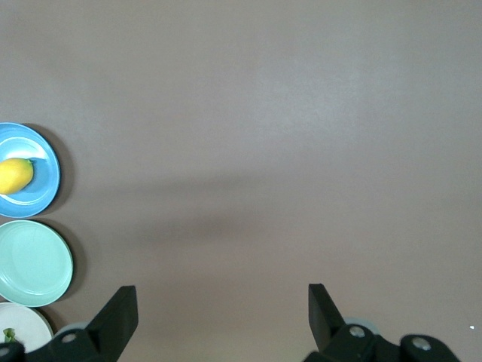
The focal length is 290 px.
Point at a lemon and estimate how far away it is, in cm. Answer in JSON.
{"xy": [16, 170], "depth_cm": 57.0}
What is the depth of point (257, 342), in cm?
65.3
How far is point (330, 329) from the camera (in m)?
0.113
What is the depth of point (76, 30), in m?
0.565
